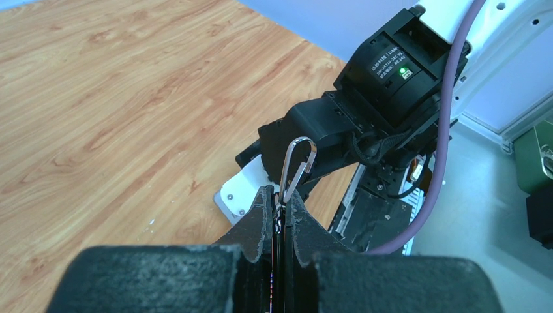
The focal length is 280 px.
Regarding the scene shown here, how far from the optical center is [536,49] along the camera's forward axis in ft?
1.874

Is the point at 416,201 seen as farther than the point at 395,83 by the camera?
Yes

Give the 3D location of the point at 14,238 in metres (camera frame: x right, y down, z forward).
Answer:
(-0.307, 0.092, 0.322)

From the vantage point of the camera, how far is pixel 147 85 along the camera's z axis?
50.4cm

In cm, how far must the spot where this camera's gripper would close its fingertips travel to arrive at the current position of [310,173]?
6.8

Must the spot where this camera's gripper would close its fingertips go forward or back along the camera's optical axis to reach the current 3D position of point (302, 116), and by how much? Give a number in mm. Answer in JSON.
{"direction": "forward", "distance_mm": 57}

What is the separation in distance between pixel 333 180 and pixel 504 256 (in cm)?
32.9

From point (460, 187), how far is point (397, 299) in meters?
0.636

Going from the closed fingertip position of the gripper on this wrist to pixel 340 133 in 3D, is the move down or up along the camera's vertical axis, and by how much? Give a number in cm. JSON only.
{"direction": "up", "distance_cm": 3.7}

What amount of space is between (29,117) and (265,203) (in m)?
0.476

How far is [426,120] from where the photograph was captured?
21.9cm

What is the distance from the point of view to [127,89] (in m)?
0.487

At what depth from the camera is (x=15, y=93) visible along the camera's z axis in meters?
0.427

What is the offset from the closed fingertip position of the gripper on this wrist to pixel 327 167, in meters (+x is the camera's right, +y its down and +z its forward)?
(0.038, -0.011, 0.079)

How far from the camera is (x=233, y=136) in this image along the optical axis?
490mm

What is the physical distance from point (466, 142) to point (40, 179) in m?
0.808

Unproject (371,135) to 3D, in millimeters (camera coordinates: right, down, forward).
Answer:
(76, -20, 237)

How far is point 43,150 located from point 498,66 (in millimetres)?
618

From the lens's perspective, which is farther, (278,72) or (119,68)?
(278,72)

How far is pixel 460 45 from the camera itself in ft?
0.660

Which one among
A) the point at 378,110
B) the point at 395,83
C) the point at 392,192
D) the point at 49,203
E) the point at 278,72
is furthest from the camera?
the point at 278,72

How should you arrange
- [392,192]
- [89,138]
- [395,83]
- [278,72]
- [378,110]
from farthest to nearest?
[278,72], [392,192], [89,138], [378,110], [395,83]

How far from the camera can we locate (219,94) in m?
0.538

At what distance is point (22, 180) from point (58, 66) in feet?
0.735

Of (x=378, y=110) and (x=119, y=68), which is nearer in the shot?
(x=378, y=110)

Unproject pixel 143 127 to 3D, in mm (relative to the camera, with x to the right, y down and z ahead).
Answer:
(-223, -51, 452)

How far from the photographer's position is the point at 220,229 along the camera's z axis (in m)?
0.390
